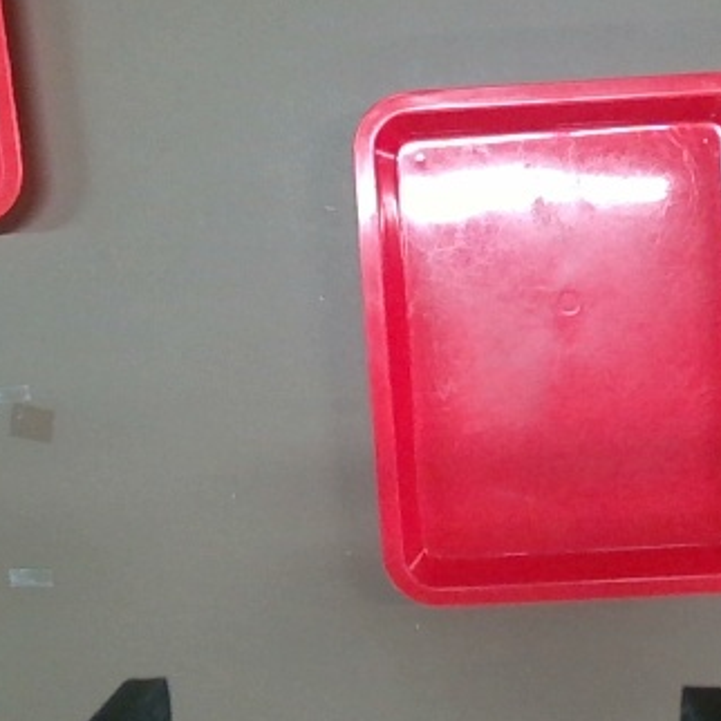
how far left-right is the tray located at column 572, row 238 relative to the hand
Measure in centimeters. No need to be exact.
right: 7
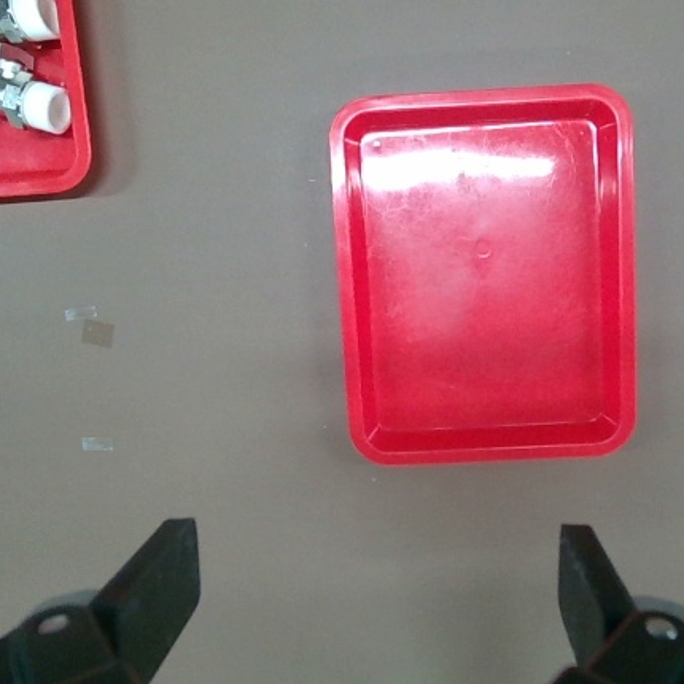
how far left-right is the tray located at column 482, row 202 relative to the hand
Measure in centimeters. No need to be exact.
right: 7
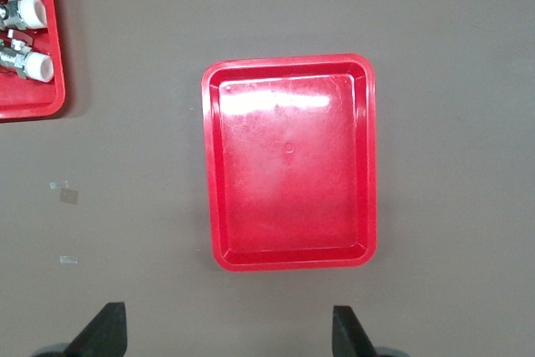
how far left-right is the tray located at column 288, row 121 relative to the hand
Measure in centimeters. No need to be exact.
right: 7
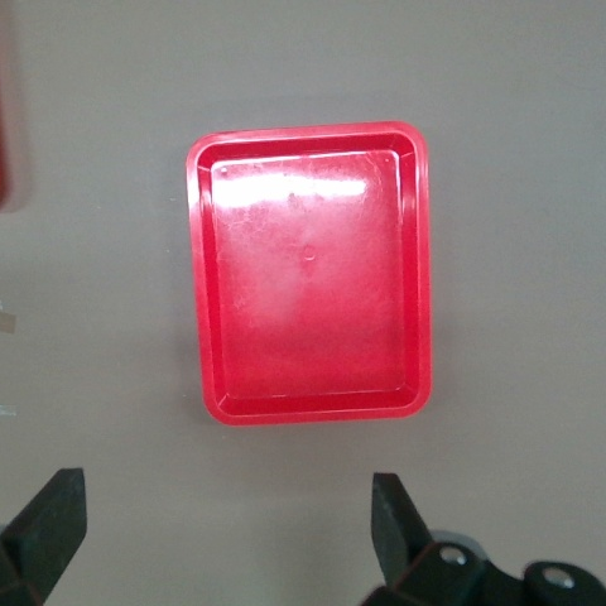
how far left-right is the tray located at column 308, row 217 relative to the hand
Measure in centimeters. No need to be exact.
right: 6
